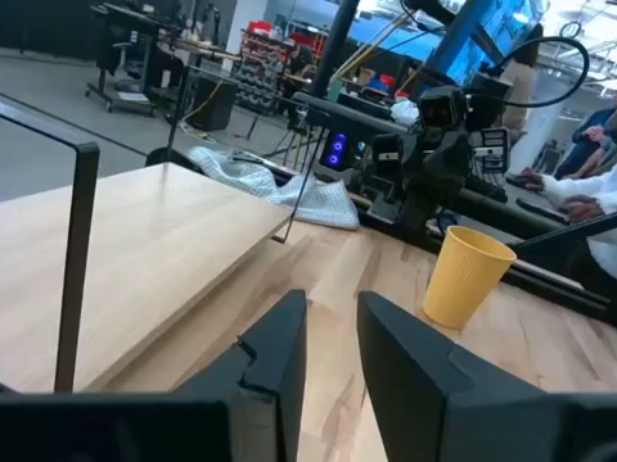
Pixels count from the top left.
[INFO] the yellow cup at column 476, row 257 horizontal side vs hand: right
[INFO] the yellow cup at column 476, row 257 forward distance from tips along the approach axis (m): 0.313
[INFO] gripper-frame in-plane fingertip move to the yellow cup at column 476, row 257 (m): 0.182 to the right and 0.118 down
